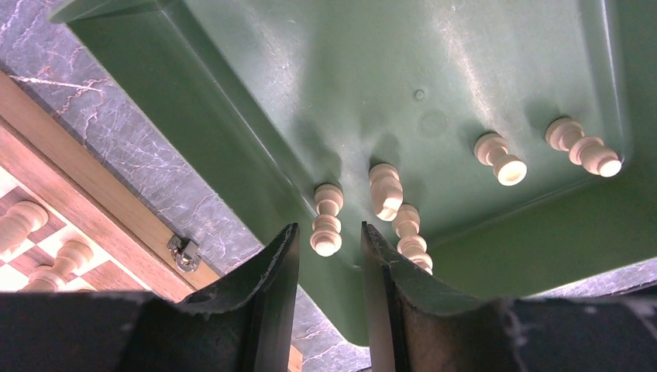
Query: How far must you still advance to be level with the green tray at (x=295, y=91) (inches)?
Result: 2.6 inches
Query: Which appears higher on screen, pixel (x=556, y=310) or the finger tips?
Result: the finger tips
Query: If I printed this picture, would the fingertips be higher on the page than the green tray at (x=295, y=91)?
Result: no
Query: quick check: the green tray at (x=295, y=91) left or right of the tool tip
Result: left
